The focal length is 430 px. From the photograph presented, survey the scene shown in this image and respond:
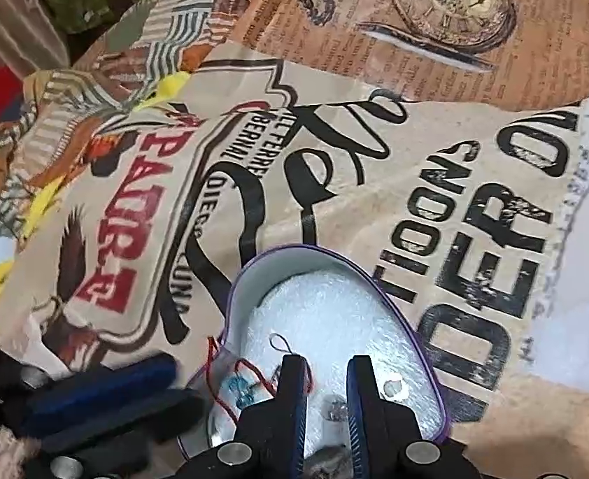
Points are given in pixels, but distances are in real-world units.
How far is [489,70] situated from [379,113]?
0.458ft

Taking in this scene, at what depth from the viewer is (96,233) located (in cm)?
24.4

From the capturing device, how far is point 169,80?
464 millimetres

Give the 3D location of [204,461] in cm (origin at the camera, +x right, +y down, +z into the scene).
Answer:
(-1.8, 4.3, 7.5)

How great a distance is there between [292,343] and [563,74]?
345mm

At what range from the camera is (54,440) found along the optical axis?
0.097 metres

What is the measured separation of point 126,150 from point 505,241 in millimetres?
235

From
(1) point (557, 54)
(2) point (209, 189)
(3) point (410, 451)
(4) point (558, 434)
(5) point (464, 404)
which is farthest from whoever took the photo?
(1) point (557, 54)

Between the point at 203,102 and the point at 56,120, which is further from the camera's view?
the point at 56,120

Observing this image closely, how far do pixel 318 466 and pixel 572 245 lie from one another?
5.73 inches

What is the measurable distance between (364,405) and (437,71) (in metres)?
0.332

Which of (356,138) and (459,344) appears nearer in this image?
(459,344)

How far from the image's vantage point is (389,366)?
0.496ft

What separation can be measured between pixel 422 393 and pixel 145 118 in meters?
0.282

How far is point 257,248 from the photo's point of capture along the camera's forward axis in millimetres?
209

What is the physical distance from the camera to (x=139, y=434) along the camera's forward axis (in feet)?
0.354

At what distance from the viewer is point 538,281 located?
165 mm

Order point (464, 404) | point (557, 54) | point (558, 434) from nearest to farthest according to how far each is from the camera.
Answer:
point (558, 434), point (464, 404), point (557, 54)

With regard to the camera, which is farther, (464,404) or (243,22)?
(243,22)

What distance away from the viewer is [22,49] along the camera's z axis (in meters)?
1.312

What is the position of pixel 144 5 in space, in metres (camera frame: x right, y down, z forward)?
(-0.373, -0.577, 0.905)

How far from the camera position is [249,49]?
39.0 centimetres

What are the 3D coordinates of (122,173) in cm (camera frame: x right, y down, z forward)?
(-11.1, -4.3, 26.2)
